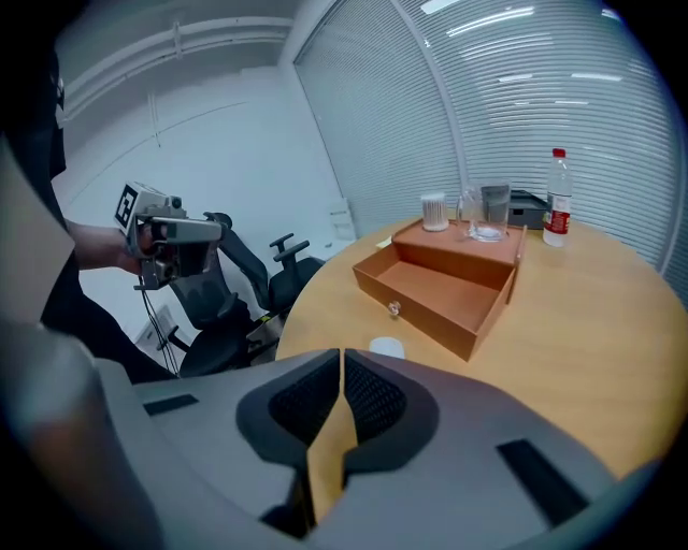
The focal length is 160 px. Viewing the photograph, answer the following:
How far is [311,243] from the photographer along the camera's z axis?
1.657 m

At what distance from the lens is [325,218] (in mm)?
1680

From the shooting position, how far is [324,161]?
1.358 meters

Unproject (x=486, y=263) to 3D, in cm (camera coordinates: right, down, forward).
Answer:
(21.0, -1.1, 19.5)

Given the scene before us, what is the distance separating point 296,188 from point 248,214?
19.94 inches

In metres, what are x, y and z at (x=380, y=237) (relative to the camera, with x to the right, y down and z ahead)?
(0.130, -0.123, 0.582)

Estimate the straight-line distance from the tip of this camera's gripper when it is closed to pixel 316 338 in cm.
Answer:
16.8

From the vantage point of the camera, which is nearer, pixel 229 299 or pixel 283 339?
pixel 283 339

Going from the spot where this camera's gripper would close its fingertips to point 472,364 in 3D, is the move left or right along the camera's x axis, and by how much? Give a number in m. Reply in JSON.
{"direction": "right", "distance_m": 0.155}

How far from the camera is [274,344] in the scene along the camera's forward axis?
1.124 meters

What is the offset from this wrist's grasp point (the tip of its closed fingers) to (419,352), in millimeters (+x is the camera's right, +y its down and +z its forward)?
(103, 52, 78)

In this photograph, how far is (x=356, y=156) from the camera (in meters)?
1.080

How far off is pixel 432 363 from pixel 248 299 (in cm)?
161.2

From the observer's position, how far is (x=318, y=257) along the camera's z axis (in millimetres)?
1563

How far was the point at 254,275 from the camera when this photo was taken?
970 millimetres

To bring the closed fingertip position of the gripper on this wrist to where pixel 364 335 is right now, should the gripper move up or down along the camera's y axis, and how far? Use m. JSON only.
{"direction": "down", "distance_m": 0.046}

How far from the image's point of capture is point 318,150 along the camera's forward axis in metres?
1.329

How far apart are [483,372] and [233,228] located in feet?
5.388

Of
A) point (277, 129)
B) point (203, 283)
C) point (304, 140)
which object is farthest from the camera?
point (304, 140)

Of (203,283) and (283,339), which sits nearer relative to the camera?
(283,339)

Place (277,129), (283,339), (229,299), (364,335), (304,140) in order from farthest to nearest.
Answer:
(304,140), (277,129), (229,299), (283,339), (364,335)

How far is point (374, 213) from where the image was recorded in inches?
49.93

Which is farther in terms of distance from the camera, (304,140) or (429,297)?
(304,140)

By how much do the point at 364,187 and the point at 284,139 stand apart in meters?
0.940

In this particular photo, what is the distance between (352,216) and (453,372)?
4.980ft

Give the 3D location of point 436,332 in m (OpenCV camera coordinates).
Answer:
(0.115, 0.077, 0.179)

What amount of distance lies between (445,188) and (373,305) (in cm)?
84.4
